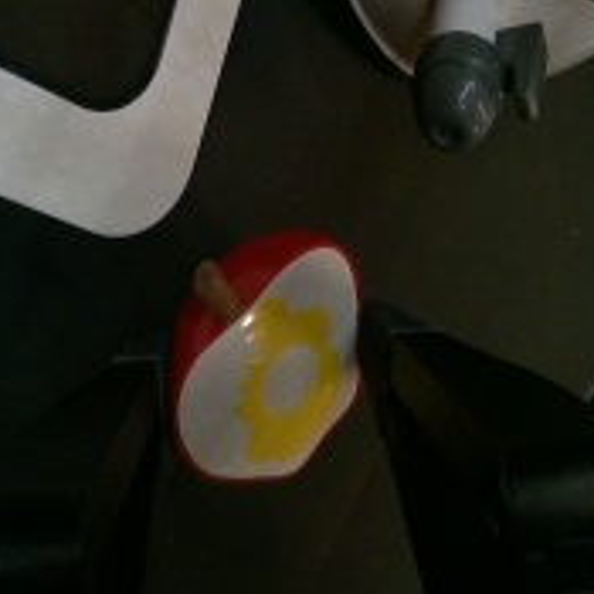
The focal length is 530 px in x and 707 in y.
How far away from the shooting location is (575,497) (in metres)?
0.077

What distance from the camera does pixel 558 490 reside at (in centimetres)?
7.7

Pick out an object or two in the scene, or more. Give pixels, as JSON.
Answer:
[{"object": "white-edged stove plate", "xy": [25, 83]}]

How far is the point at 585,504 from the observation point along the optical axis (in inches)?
3.03

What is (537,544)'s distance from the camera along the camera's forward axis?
76 mm

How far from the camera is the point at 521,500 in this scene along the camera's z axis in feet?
0.250
